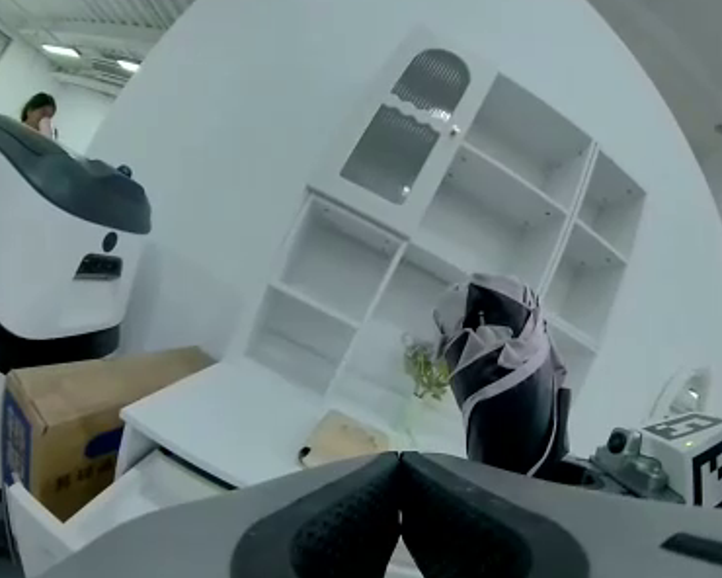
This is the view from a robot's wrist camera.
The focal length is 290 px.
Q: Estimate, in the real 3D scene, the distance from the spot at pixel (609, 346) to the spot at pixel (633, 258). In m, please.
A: About 0.443m.
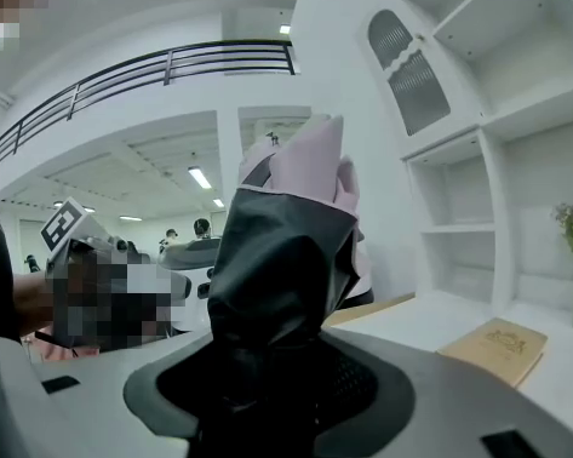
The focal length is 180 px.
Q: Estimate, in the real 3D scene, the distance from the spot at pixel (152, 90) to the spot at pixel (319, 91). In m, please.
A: About 1.801m.
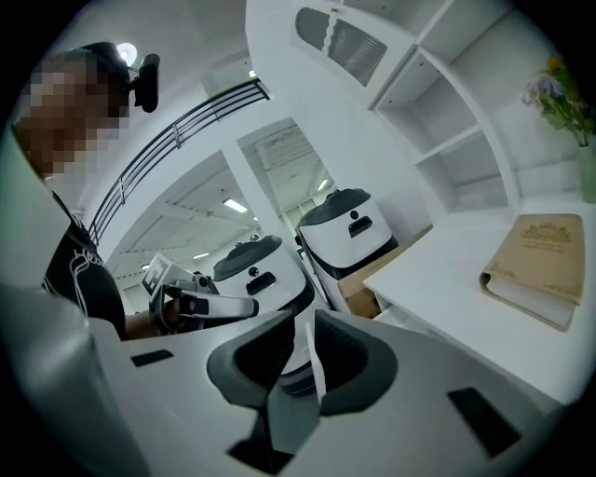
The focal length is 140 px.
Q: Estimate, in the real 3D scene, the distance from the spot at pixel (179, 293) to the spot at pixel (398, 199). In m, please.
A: About 1.131m.
